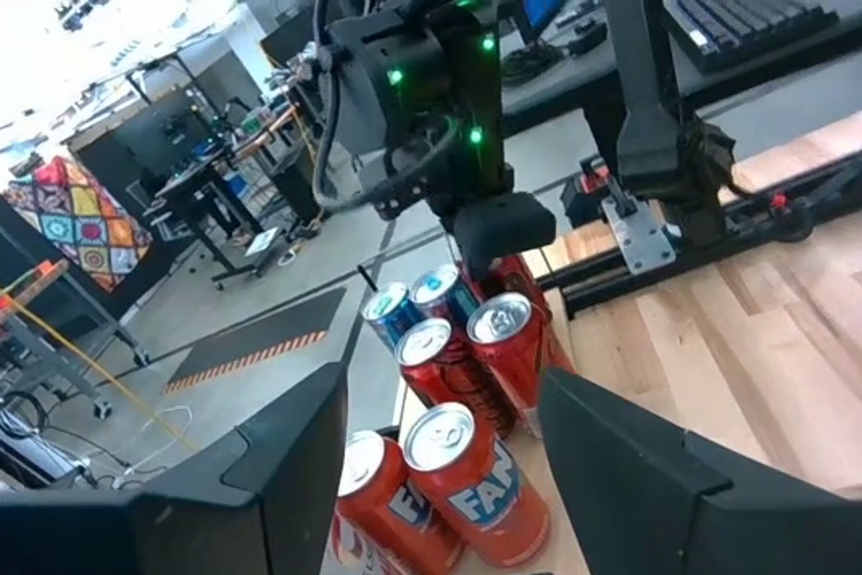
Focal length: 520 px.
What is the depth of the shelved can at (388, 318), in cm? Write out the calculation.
Real span ≈ 4.5 cm
Edges: (374, 331), (410, 301)
Span in the image = √((410 − 374)² + (331 − 301)²) = 47 px
Distance from the camera = focal length × real span / span in the image = 520 × 4.5 / 47 = 49.8 cm
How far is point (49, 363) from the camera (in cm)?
372.4
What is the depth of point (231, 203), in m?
4.508
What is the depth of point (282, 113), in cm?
502.2
